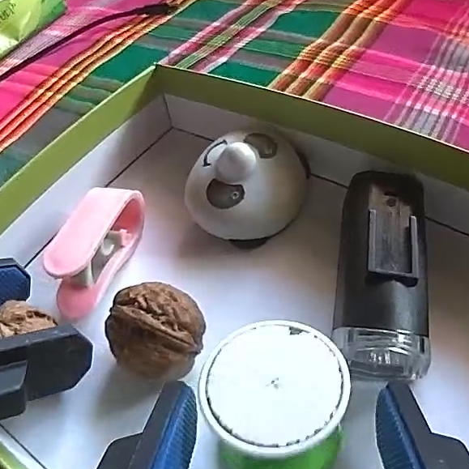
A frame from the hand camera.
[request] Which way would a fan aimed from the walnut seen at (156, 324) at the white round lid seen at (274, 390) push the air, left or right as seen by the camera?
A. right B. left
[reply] A.
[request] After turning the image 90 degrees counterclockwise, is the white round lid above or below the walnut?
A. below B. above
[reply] B.
